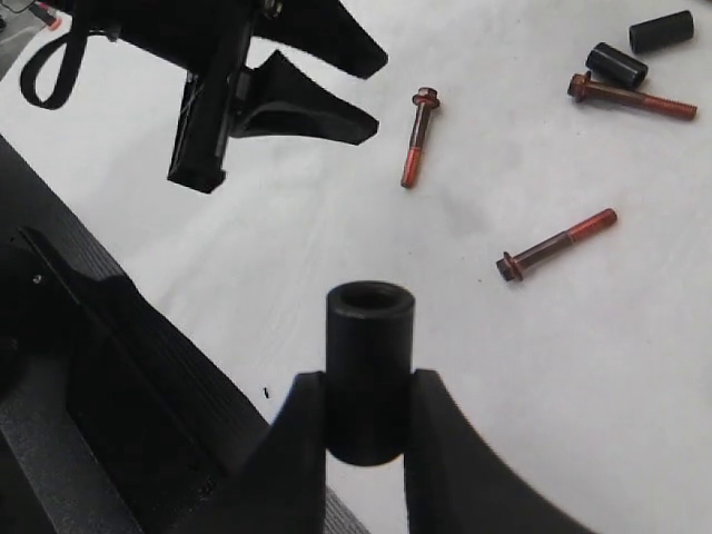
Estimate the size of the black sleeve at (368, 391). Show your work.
Actual span ≈ 3.7 cm
Endpoints: (367, 465), (370, 281)
Span in the image = √((370 − 367)² + (465 − 281)²) = 184 px
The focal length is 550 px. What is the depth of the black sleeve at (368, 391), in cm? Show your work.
Depth = focal length × actual span / span in the image = 550 × 3.7 / 184 = 11.1 cm
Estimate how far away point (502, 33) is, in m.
0.41
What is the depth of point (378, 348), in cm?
10.2
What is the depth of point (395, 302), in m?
0.11
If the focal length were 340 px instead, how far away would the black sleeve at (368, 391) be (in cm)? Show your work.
Depth = focal length × actual span / span in the image = 340 × 3.7 / 184 = 6.8 cm
